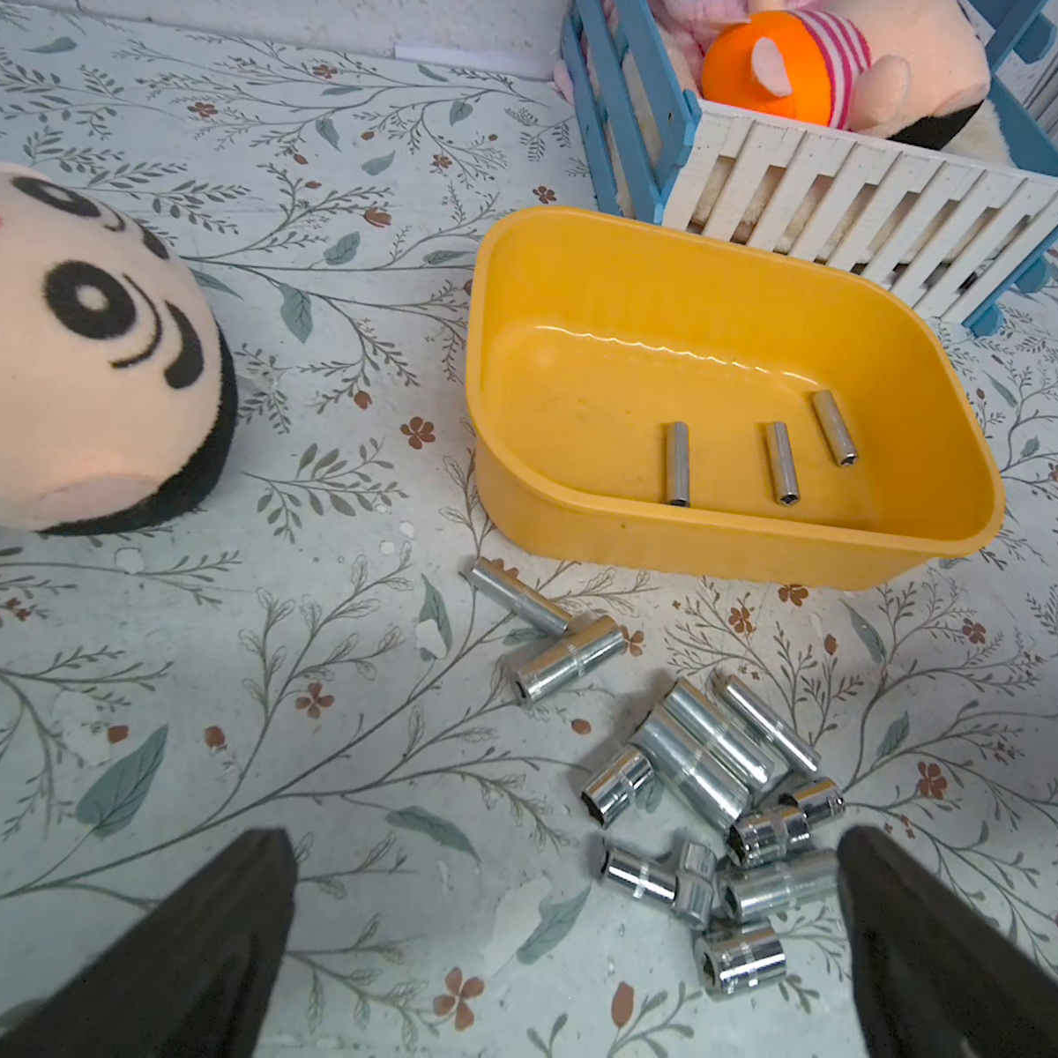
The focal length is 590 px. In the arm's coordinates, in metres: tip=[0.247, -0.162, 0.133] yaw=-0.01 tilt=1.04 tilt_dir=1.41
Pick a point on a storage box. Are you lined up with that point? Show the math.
Storage box: pixel (689, 547)
Where the gripper would land if lowered vertically: (483, 886)
Gap right in the image ~ 0.069 m
Gap up in the image ~ 0.111 m
Image right, in the arm's axes = (cos(yaw), sin(yaw)) = (cos(-0.01), sin(-0.01)) = (1.000, -0.010)
Image up, in the arm's axes = (-sin(yaw), cos(yaw)) = (0.010, 1.000)
Move = gap right * image right + gap up * image up = 0.069 * (1.000, -0.010) + 0.111 * (0.010, 1.000) = (0.070, 0.110) m
Goal = tip + move = (0.247, -0.162) + (0.070, 0.110) = (0.317, -0.052) m
Distance to move = sqrt(0.070**2 + 0.110**2) = 0.130 m
Lined up (within 0.02 m)? 0.130 >= 0.02, so no
